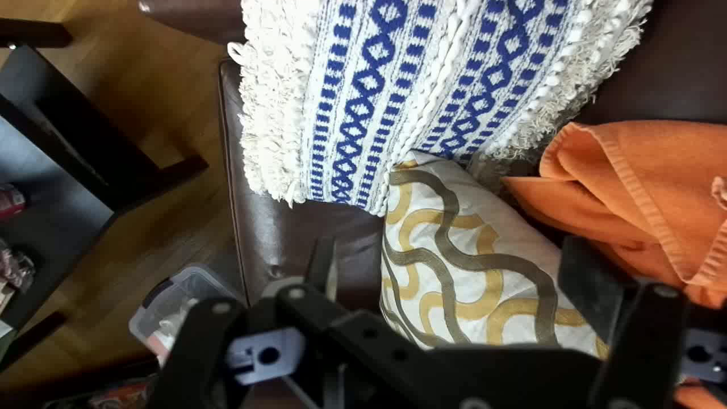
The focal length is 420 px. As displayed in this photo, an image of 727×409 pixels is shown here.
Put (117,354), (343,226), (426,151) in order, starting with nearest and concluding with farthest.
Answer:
(426,151), (343,226), (117,354)

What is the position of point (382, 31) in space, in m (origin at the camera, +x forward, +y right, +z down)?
(0.452, 0.017, -0.189)

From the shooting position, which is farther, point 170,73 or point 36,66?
point 170,73

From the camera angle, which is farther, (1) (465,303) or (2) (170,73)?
(2) (170,73)

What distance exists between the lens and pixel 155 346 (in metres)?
1.118

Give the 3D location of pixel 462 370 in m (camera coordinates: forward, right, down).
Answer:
(0.085, 0.019, 0.033)

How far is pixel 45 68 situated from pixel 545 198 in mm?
1181

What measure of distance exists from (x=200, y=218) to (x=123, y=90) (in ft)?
1.457

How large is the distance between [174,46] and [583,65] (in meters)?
1.084

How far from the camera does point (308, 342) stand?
0.336 ft

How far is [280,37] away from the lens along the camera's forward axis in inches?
18.64

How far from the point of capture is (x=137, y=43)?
117.5 centimetres

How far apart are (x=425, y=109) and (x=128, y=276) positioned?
4.546 ft

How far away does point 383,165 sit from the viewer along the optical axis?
620mm

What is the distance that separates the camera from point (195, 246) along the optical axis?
4.687 feet

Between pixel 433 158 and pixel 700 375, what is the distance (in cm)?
51.1

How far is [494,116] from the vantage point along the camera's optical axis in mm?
547

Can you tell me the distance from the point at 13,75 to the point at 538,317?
1295mm

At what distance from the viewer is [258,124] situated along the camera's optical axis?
0.597 metres

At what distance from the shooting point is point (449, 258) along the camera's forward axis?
0.554m

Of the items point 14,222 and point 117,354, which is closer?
point 14,222

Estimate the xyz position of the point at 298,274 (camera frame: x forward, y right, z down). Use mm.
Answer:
(876, -144, 143)

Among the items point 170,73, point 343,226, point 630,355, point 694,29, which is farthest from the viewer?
point 170,73
